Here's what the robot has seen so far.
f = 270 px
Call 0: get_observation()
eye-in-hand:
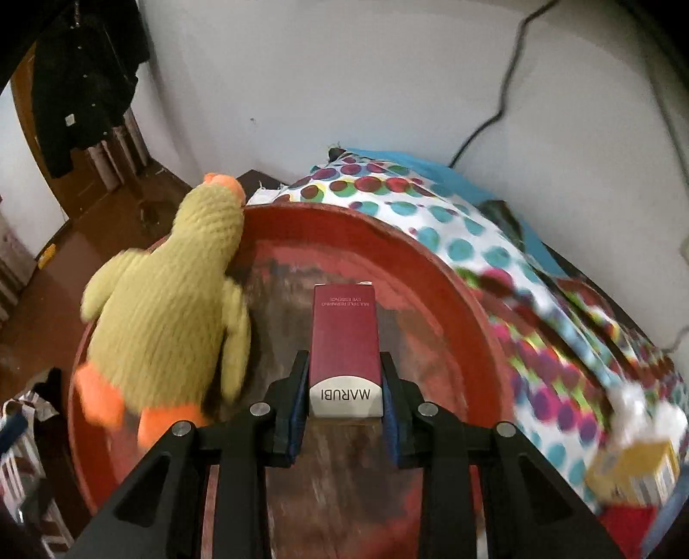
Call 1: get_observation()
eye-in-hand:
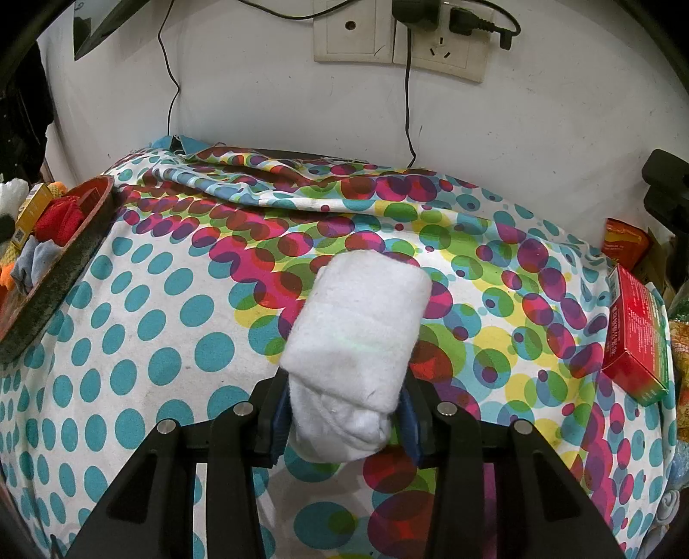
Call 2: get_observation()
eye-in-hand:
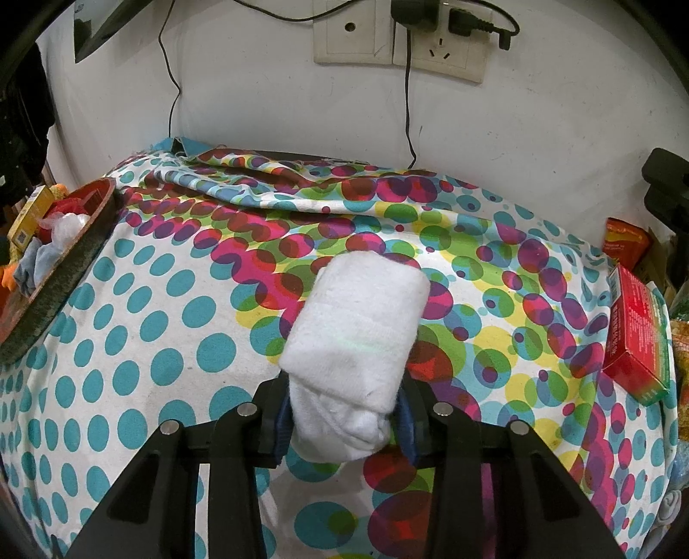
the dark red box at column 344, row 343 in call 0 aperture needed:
1.1 in
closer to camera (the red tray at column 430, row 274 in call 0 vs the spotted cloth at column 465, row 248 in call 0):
the red tray
